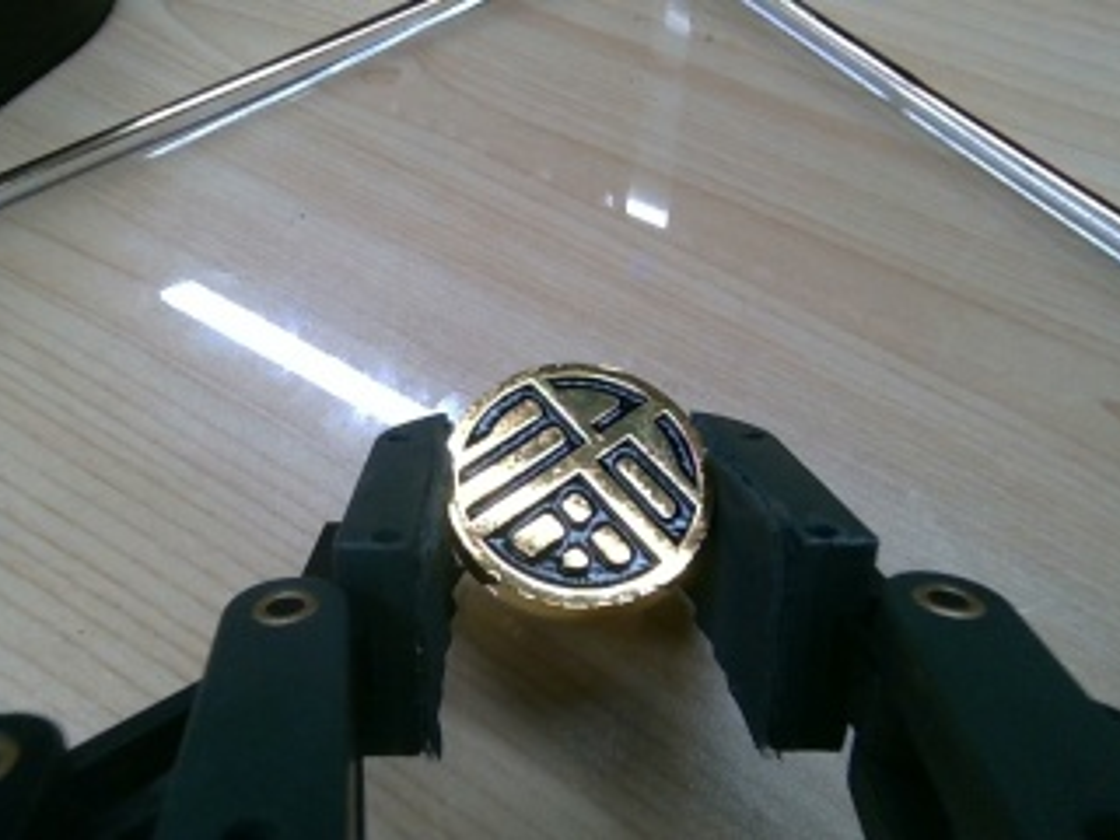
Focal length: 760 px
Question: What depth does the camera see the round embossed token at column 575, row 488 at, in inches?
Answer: 3.5 in

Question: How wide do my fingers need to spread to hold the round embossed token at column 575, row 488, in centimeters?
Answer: 2.9 cm

